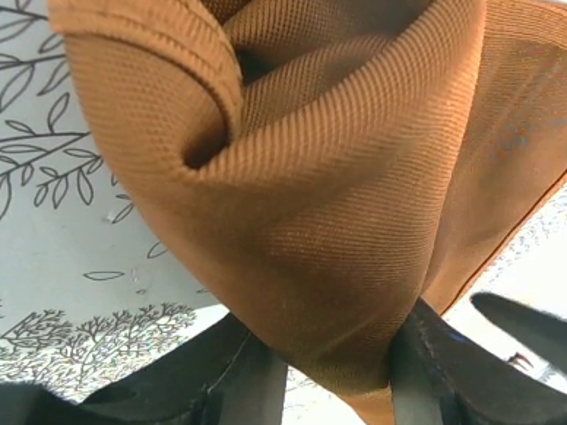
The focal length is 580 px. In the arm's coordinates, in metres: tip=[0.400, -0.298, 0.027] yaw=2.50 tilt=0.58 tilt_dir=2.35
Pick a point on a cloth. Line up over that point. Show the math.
Cloth: pixel (333, 126)
Where the gripper would land: (317, 262)
Gap right in the picture ~ -0.008 m (measured in the arm's xy plane; from this camera angle, the point appears right of the landing spot)
Gap up in the picture ~ 0.076 m
Picture right, in the arm's axes = (cos(yaw), sin(yaw)) = (cos(2.50), sin(2.50)) = (-0.801, 0.598)
Picture up, in the arm's axes = (-sin(yaw), cos(yaw)) = (-0.598, -0.801)
Move = gap right * picture right + gap up * picture up = -0.008 * (-0.801, 0.598) + 0.076 * (-0.598, -0.801) = (-0.039, -0.066) m
New position = tip + move = (0.400, -0.298) + (-0.039, -0.066) = (0.361, -0.364) m
Distance to move = sqrt((-0.039)**2 + (-0.066)**2) = 0.077 m
Lined up to begin with (within 0.02 m)? 0.077 >= 0.02, so no
